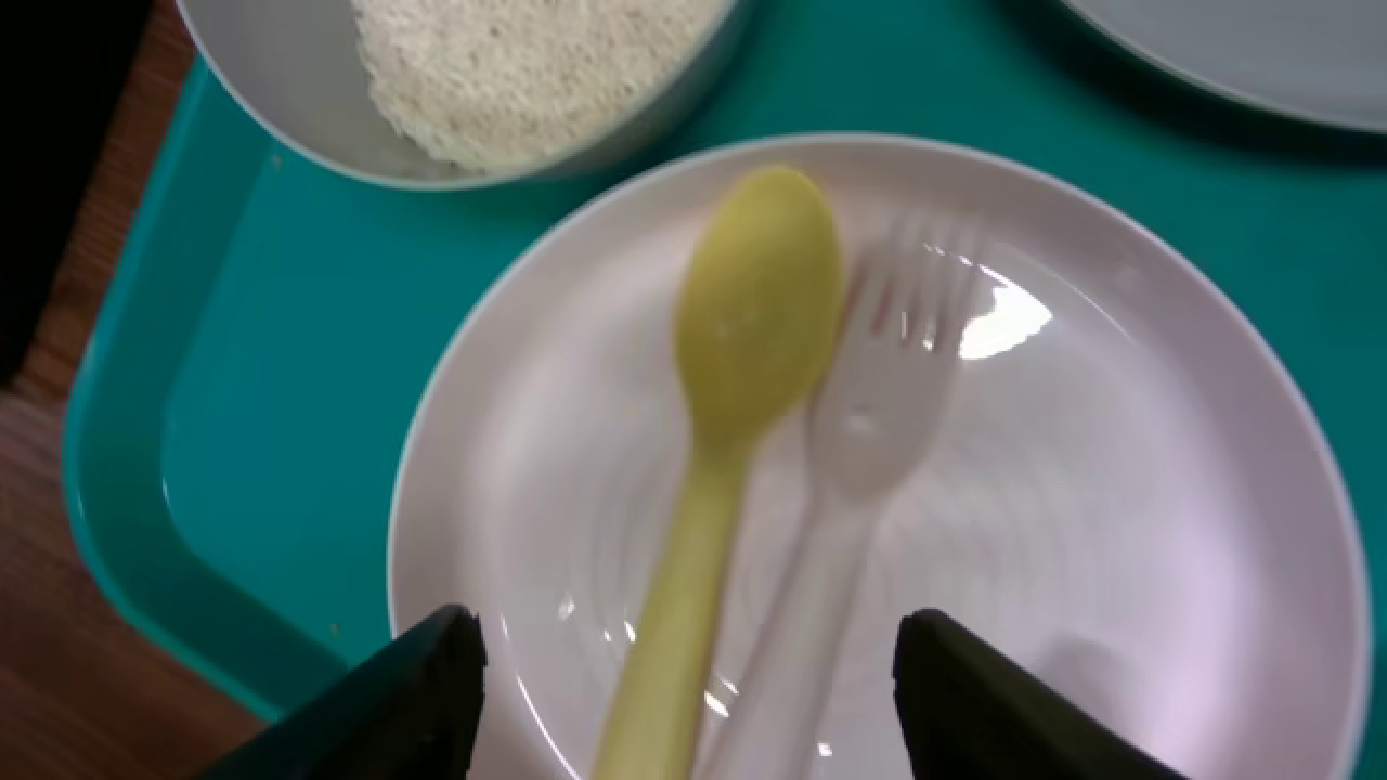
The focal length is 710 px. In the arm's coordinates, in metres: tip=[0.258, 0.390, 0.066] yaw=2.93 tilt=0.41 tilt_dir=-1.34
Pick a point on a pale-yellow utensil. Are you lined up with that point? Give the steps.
Pale-yellow utensil: pixel (763, 282)
Where the gripper would land: (739, 528)
Offset right in the image ~ 0.005 m
Offset up in the image ~ 0.053 m
Image right, in the arm's axes = (cos(yaw), sin(yaw)) = (cos(2.93), sin(2.93)) = (-0.978, 0.210)
Image up, in the arm's axes = (-sin(yaw), cos(yaw)) = (-0.210, -0.978)
Move = offset right * image right + offset up * image up = 0.005 * (-0.978, 0.210) + 0.053 * (-0.210, -0.978) = (-0.016, -0.051) m
Target = tip + move = (0.258, 0.390) + (-0.016, -0.051) = (0.242, 0.339) m
Distance to move = sqrt((-0.016)**2 + (-0.051)**2) = 0.053 m
Lined up (within 0.02 m)? 0.053 >= 0.02, so no
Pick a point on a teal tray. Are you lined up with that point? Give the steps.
Teal tray: pixel (300, 282)
Where the gripper would land: (739, 528)
Offset right in the image ~ -0.115 m
Offset up in the image ~ 0.056 m
Image right, in the arm's axes = (cos(yaw), sin(yaw)) = (cos(2.93), sin(2.93)) = (-0.978, 0.210)
Image up, in the arm's axes = (-sin(yaw), cos(yaw)) = (-0.210, -0.978)
Move = offset right * image right + offset up * image up = -0.115 * (-0.978, 0.210) + 0.056 * (-0.210, -0.978) = (0.101, -0.079) m
Target = tip + move = (0.258, 0.390) + (0.101, -0.079) = (0.359, 0.311) m
Distance to move = sqrt(0.101**2 + (-0.079)**2) = 0.128 m
Lined up (within 0.02 m)? 0.128 >= 0.02, so no
